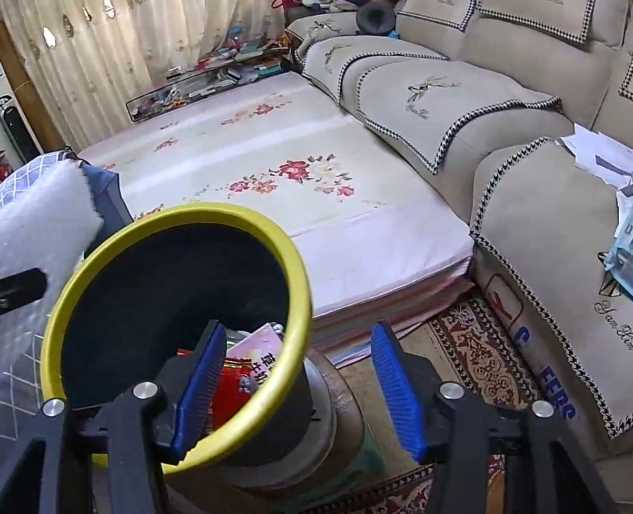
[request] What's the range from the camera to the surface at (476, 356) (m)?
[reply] Around 0.80 m.
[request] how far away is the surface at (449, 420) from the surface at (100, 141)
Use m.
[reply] Estimated: 2.82 m.
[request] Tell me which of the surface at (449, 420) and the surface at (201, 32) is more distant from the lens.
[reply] Probably the surface at (201, 32).
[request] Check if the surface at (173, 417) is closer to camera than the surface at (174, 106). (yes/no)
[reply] yes
